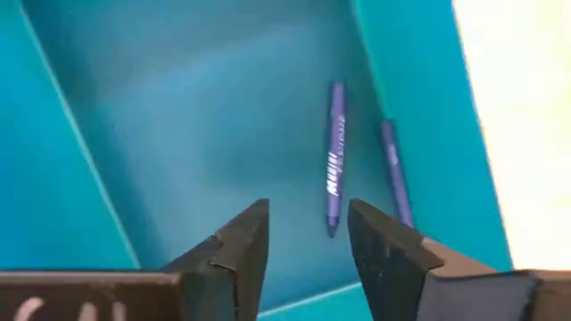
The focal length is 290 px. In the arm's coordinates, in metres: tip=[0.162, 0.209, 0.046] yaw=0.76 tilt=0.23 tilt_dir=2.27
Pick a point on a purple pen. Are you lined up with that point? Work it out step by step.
Purple pen: at (335, 155)
Where the gripper would land: (303, 182)
Offset right in the image ≈ 0.017 m
Offset up in the image ≈ 0.017 m
Image right, in the arm's axes = (cos(yaw), sin(yaw)) = (cos(0.76), sin(0.76)) = (0.725, 0.689)
Image up, in the arm's axes = (-sin(yaw), cos(yaw)) = (-0.689, 0.725)
Move = offset right × image right + offset up × image up = 0.017 × (0.725, 0.689) + 0.017 × (-0.689, 0.725) = (0.001, 0.024) m
Target = tip + move = (0.162, 0.209) + (0.001, 0.024) = (0.163, 0.233) m
Length of the move = √(0.001² + 0.024²) = 0.024 m
Lined up (within 0.02 m)? 0.024 ≥ 0.02, so no
